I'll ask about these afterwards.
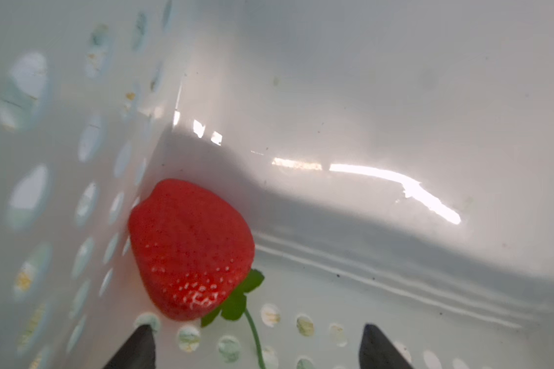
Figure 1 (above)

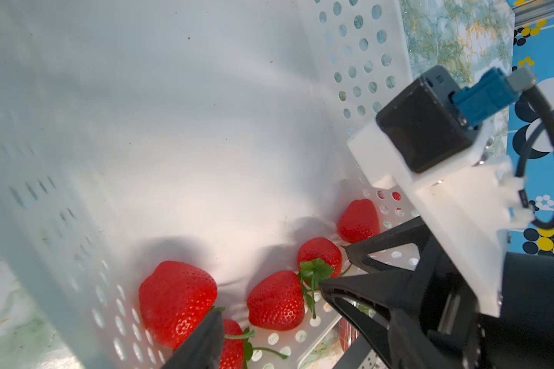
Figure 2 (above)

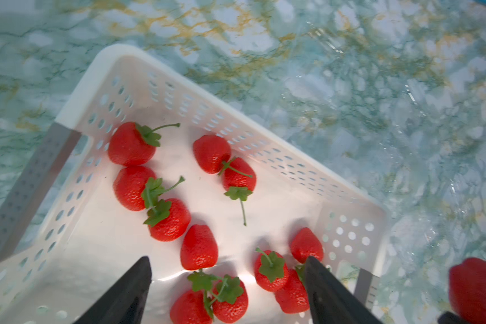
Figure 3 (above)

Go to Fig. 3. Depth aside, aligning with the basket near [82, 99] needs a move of 9.0 cm to the left and 6.5 cm up.
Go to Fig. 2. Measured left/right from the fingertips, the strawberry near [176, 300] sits 7.2 cm to the left.
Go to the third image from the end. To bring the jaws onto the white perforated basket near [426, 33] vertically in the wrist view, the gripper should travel 7.4 cm up.
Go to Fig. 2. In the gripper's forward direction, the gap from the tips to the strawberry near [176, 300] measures 4.1 cm.
